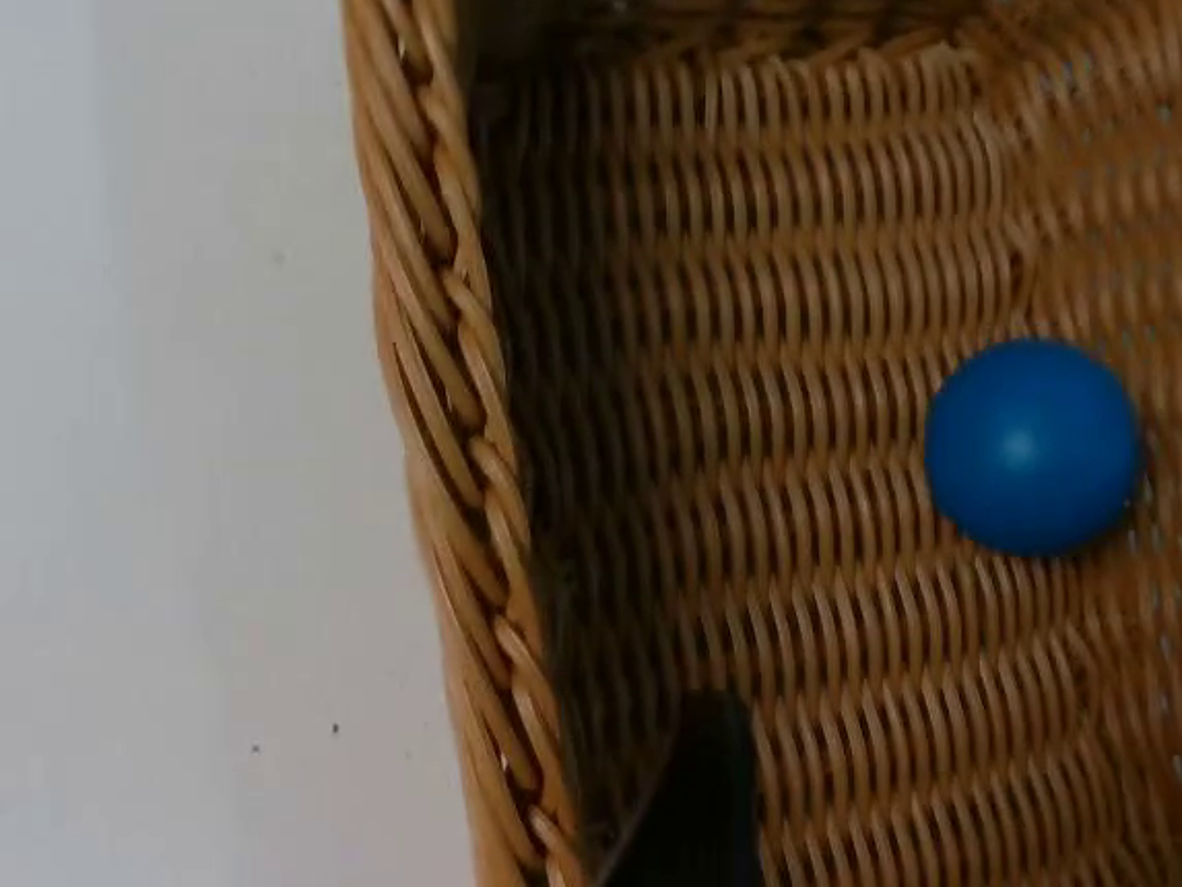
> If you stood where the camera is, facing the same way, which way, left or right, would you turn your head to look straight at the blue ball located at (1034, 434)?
Right.
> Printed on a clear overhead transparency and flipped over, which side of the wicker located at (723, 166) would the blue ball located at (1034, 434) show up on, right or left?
Left.
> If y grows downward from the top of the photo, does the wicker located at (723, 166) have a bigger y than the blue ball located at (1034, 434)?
No.
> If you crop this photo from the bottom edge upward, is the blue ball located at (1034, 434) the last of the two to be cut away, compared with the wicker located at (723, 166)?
No.
